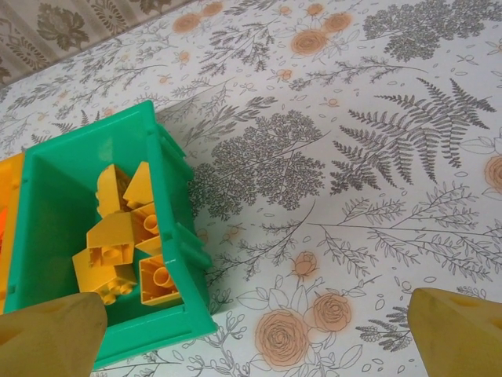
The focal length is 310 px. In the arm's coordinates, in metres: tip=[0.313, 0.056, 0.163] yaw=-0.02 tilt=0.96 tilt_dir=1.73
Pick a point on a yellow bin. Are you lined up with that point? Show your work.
Yellow bin: at (11, 166)
Where the gripper would land if it went straight down: (309, 332)
Error right in the picture ≈ -0.229 m
Error up in the picture ≈ 0.130 m
Picture right, in the arm's axes = (cos(yaw), sin(yaw)) = (cos(-0.02), sin(-0.02)) = (1.000, -0.020)
Picture up, in the arm's axes = (-sin(yaw), cos(yaw)) = (0.020, 1.000)
Move = error right × picture right + error up × picture up = -0.229 × (1.000, -0.020) + 0.130 × (0.020, 1.000) = (-0.226, 0.135) m
New position = tip + move = (0.313, 0.056) + (-0.226, 0.135) = (0.087, 0.191) m
Length of the move = √((-0.226)² + 0.135²) = 0.263 m
Lined up (within 0.02 m)? 0.263 ≥ 0.02, so no
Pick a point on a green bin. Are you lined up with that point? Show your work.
Green bin: at (63, 166)
Where the gripper would land if it went straight down: (309, 332)
Error right in the picture ≈ -0.197 m
Error up in the picture ≈ 0.137 m
Picture right, in the arm's axes = (cos(yaw), sin(yaw)) = (cos(-0.02), sin(-0.02)) = (1.000, -0.020)
Picture up, in the arm's axes = (-sin(yaw), cos(yaw)) = (0.020, 1.000)
Move = error right × picture right + error up × picture up = -0.197 × (1.000, -0.020) + 0.137 × (0.020, 1.000) = (-0.194, 0.141) m
New position = tip + move = (0.313, 0.056) + (-0.194, 0.141) = (0.119, 0.197) m
Length of the move = √((-0.194)² + 0.141²) = 0.240 m
Lined up (within 0.02 m)? 0.240 ≥ 0.02, so no
